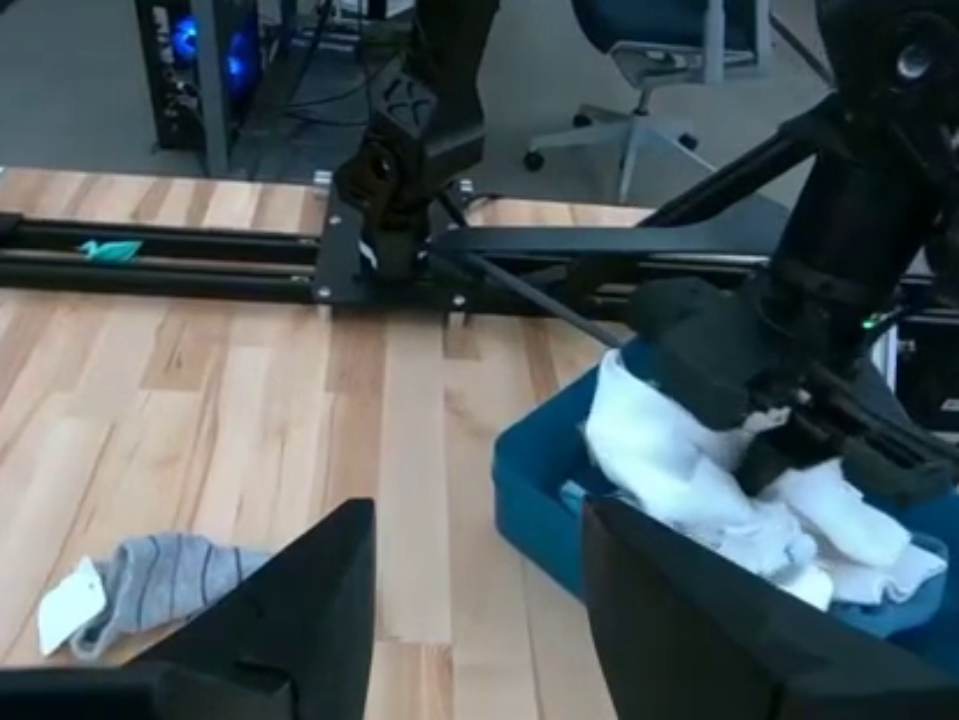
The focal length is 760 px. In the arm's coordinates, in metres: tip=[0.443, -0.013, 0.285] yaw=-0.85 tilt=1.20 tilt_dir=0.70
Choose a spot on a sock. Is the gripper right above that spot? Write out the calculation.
Sock: at (864, 533)
Where the gripper would land: below the picture
Error right in the picture ~ 0.235 m
Error up in the picture ~ 0.182 m
Picture right, in the arm's axes = (cos(yaw), sin(yaw)) = (cos(-0.85), sin(-0.85)) = (0.660, -0.751)
Picture up, in the arm's axes = (-sin(yaw), cos(yaw)) = (0.751, 0.660)
Move = error right * picture right + error up * picture up = 0.235 * (0.660, -0.751) + 0.182 * (0.751, 0.660) = (0.292, -0.056) m
New position = tip + move = (0.443, -0.013) + (0.292, -0.056) = (0.735, -0.069) m
Distance to move = sqrt(0.292**2 + (-0.056)**2) = 0.297 m
Lined up (within 0.02 m)? 0.297 >= 0.02, so no
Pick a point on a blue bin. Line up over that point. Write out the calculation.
Blue bin: at (523, 449)
Where the gripper would land: below the picture
Error right in the picture ~ 0.065 m
Error up in the picture ~ 0.261 m
Picture right, in the arm's axes = (cos(yaw), sin(yaw)) = (cos(-0.85), sin(-0.85)) = (0.660, -0.751)
Picture up, in the arm's axes = (-sin(yaw), cos(yaw)) = (0.751, 0.660)
Move = error right * picture right + error up * picture up = 0.065 * (0.660, -0.751) + 0.261 * (0.751, 0.660) = (0.239, 0.123) m
New position = tip + move = (0.443, -0.013) + (0.239, 0.123) = (0.682, 0.110) m
Distance to move = sqrt(0.239**2 + 0.123**2) = 0.269 m
Already lined up (within 0.02 m)? 0.269 >= 0.02, so no
